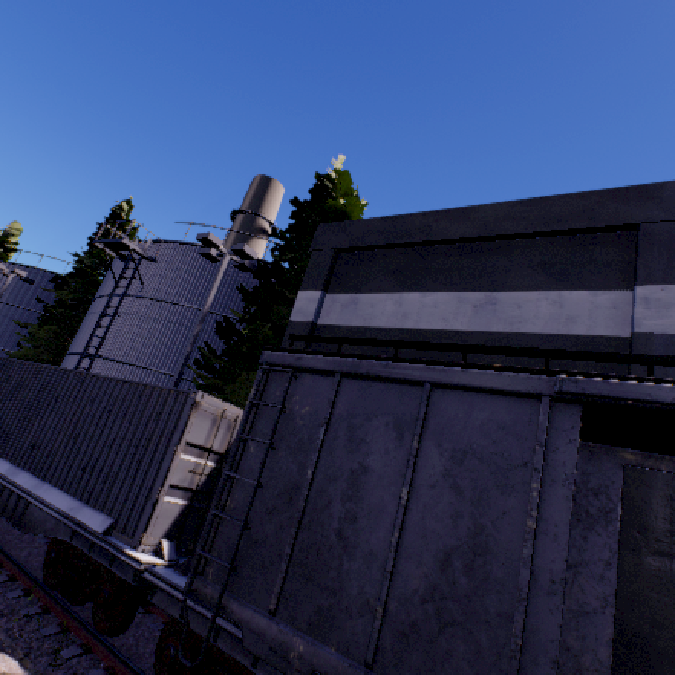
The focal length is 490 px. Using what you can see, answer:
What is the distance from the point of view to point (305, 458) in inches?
256

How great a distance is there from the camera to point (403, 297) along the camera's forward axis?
13.1 meters

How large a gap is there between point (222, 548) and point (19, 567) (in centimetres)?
603

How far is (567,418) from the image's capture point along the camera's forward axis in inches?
194

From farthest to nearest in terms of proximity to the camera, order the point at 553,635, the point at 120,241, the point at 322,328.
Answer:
the point at 120,241 > the point at 322,328 > the point at 553,635

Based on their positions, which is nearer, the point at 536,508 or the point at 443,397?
the point at 536,508

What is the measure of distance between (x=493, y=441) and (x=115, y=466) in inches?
286

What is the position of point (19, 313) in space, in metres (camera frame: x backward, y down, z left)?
(-34.40, -1.87, 22.53)

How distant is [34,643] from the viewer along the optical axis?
7.76 meters

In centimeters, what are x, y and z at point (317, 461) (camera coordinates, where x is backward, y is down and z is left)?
(-636, 154, 26)

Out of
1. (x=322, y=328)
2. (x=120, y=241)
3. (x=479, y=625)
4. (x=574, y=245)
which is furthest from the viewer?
(x=120, y=241)

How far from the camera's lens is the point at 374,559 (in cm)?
549

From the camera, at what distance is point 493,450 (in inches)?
205

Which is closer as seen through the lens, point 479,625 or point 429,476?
point 479,625

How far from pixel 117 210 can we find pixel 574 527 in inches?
1318

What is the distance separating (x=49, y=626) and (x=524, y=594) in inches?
301

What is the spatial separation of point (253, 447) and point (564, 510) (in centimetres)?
407

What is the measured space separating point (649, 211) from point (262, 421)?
8.99 m

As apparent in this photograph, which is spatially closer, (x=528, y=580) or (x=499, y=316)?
(x=528, y=580)

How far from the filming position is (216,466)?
365 inches

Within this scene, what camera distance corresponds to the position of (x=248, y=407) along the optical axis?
7.18m

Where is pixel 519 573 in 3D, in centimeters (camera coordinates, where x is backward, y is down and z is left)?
(-468, 212, -166)

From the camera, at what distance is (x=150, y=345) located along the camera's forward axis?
21503 mm
